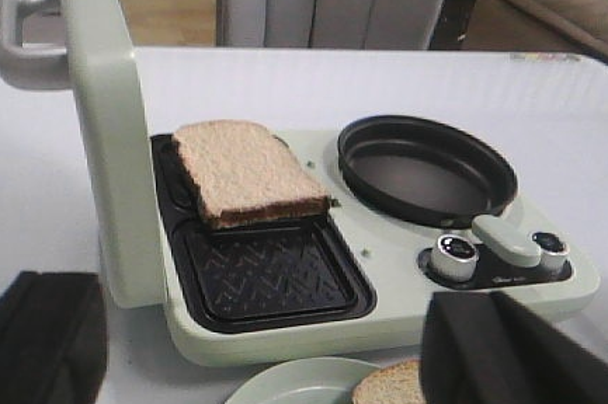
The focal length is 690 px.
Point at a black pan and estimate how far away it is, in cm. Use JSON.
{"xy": [421, 170], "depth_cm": 65.6}
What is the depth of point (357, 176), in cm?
58.3
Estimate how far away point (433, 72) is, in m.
1.014
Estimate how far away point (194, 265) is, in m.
0.488
